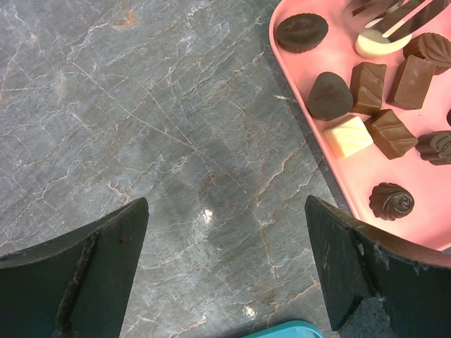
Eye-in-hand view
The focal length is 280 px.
For a narrow frame that holds only half the photo, right or left, which half should go in so the part of the pink tray located at [341, 182] is excluded? -> left
If the image is split into two equal columns numbered 0 and 1 from the left, which holds the pink tray located at [341, 182], column 0 or column 1? -> column 1
